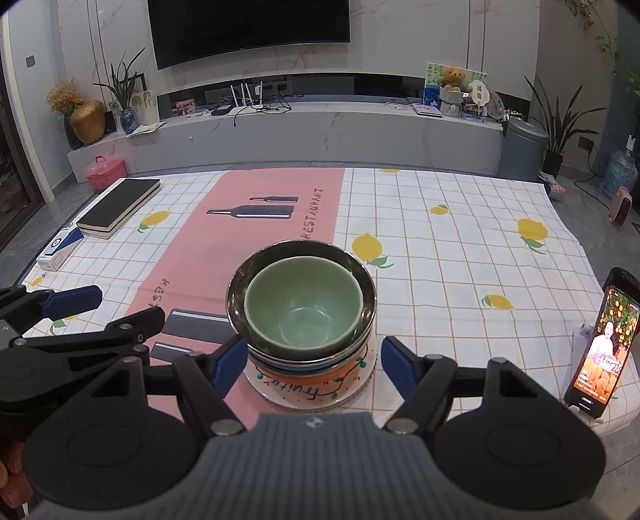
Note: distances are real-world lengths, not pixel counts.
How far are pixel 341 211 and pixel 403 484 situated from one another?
1.710ft

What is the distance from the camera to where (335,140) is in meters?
1.529

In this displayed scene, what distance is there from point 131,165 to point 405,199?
6.534 feet

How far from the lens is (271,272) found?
26.8cm

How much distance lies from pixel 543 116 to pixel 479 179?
4.703 ft

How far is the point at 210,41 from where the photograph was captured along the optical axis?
4.217ft

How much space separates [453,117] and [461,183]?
3.614ft

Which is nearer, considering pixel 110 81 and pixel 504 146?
pixel 504 146

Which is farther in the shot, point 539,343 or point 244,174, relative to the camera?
point 244,174

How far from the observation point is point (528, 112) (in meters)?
1.371

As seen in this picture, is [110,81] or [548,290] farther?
[110,81]

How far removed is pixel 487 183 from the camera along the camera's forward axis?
0.612 metres

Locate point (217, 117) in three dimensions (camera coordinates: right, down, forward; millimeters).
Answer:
(-562, -879, 1508)

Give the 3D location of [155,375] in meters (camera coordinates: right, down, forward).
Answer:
(-0.050, 0.033, 0.081)

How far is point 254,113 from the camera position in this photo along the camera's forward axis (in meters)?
1.473

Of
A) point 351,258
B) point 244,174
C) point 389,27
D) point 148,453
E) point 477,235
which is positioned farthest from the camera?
point 389,27

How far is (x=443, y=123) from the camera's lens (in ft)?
4.446

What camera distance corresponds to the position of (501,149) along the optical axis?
1.363 metres

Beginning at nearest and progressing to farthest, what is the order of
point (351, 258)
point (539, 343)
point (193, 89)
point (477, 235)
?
point (351, 258), point (539, 343), point (477, 235), point (193, 89)

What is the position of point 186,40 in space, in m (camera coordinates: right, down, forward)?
(-0.767, -1.365, 1.272)

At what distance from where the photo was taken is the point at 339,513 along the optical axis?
0.034m

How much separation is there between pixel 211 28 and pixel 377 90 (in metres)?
1.066

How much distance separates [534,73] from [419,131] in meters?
0.955
